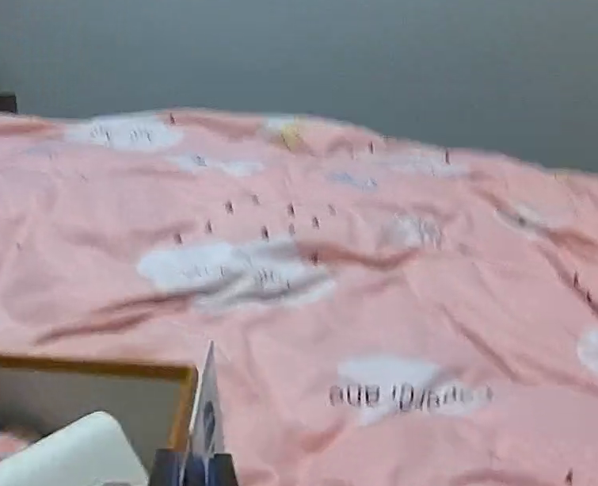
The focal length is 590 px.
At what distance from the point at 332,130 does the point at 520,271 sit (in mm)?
562

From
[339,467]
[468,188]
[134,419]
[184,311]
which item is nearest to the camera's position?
[134,419]

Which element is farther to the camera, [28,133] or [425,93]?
[425,93]

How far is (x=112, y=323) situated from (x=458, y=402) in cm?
35.3

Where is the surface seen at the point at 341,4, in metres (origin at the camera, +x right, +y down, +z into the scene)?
(0.171, -0.831, 1.960)

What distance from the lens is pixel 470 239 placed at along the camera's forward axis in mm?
875

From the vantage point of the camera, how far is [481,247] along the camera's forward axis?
85.6cm

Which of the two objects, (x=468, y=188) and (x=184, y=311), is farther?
(x=468, y=188)

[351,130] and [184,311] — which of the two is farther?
[351,130]

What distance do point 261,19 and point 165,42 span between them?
14.07 inches

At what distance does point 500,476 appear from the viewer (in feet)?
1.21

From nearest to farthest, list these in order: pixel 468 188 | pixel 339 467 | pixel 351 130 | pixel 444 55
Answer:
pixel 339 467
pixel 468 188
pixel 351 130
pixel 444 55

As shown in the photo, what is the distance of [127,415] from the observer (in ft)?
1.19

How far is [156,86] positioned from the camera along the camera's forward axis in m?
2.10

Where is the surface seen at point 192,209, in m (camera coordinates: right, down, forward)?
(-0.142, -0.046, 0.792)

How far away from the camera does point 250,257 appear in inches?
28.05

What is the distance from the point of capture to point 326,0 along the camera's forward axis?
195.7cm

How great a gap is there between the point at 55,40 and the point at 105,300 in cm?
179.9

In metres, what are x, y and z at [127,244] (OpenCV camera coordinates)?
(-0.203, 0.000, 0.690)

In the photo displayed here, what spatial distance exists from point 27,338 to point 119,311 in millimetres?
102

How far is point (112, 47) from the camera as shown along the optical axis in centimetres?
204.6

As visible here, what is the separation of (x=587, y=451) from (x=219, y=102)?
1904 millimetres

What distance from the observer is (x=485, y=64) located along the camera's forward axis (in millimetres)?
1996
